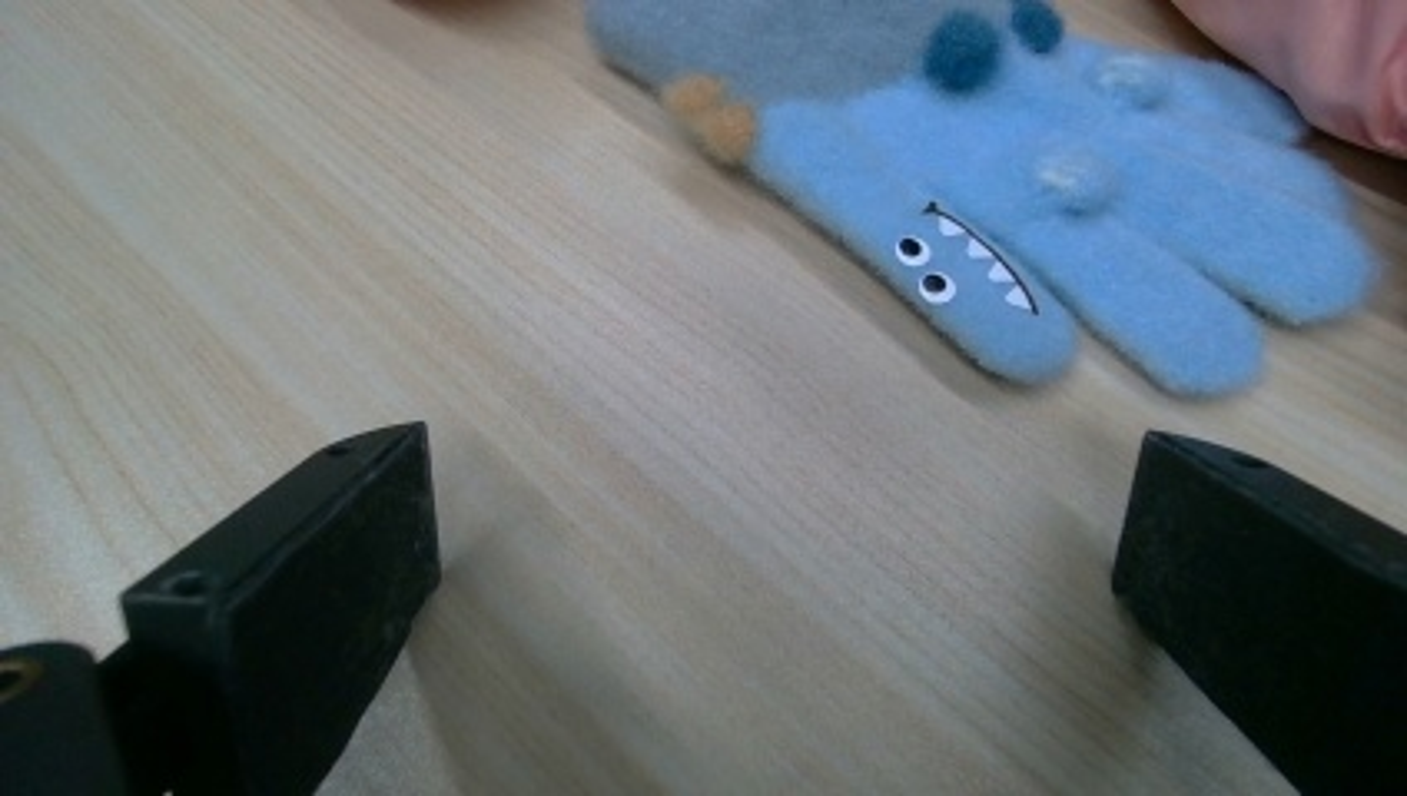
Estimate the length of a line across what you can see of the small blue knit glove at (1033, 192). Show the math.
Real span ~ 13.9 cm
Opposite edges: (594, 34), (1353, 308)
Span in the image = sqrt((1353 - 594)**2 + (308 - 34)**2) = 807 px
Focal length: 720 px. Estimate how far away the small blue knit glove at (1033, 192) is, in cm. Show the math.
Distance from the camera = focal length * real span / span in the image = 720 * 13.9 / 807 = 12.4 cm
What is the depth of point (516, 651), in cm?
9.4
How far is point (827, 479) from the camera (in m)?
0.105
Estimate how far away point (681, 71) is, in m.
0.132
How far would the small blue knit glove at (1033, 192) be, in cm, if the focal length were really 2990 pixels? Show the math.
Distance from the camera = focal length * real span / span in the image = 2990 * 13.9 / 807 = 51.5 cm
